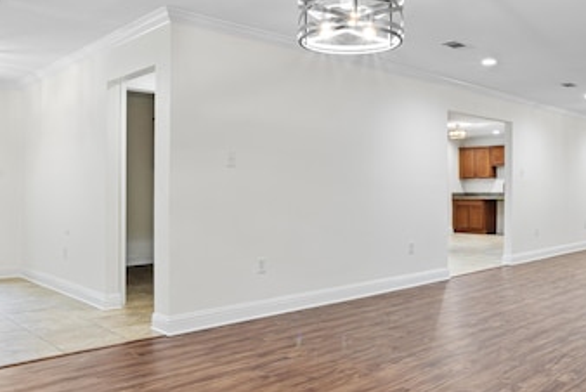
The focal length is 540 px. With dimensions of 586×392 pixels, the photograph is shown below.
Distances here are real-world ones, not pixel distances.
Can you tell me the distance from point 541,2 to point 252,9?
2.24 m

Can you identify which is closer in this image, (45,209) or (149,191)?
(45,209)

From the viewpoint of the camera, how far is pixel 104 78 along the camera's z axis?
541 cm

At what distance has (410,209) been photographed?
21.2 feet

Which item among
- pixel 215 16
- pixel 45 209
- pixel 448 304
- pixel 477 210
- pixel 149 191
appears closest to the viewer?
pixel 215 16

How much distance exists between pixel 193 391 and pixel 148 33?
299 centimetres

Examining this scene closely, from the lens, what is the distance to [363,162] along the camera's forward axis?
592 cm

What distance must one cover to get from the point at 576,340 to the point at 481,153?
10.0 meters

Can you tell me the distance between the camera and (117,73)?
5199mm

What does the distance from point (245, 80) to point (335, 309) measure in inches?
92.8

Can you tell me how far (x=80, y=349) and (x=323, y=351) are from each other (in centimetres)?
180

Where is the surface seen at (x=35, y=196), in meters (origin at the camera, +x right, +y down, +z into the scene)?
(-3.22, 0.00, 7.09)

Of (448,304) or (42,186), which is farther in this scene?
(42,186)

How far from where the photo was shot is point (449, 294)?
606 cm

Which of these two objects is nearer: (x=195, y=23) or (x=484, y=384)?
(x=484, y=384)

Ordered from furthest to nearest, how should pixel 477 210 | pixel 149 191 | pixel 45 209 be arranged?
pixel 477 210
pixel 149 191
pixel 45 209

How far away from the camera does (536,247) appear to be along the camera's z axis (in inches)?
347

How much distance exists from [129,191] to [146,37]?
160 inches

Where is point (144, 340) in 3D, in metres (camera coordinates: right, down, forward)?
(-1.15, 1.13, 4.37)

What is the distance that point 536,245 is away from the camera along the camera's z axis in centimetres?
882

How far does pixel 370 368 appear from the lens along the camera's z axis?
3.65 meters

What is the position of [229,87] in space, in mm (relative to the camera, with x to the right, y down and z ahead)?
(-545, -960, 4803)

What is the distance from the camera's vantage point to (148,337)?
14.6ft
